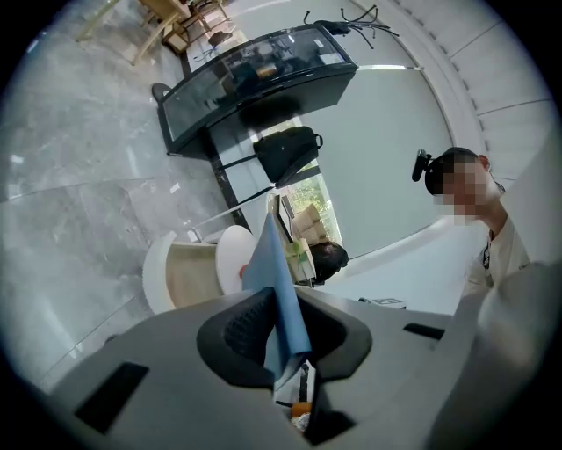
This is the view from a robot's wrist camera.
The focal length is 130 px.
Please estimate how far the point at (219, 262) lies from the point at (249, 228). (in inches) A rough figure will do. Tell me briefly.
The distance is about 24 in.
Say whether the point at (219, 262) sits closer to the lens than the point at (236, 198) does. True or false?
True.
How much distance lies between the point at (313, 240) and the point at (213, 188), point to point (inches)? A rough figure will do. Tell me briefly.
~35 in
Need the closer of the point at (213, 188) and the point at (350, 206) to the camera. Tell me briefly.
I'd say the point at (213, 188).
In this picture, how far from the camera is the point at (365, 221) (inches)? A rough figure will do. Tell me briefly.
That's 45 in.
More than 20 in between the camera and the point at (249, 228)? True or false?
True.
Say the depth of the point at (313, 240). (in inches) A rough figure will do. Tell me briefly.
Roughly 43 in.
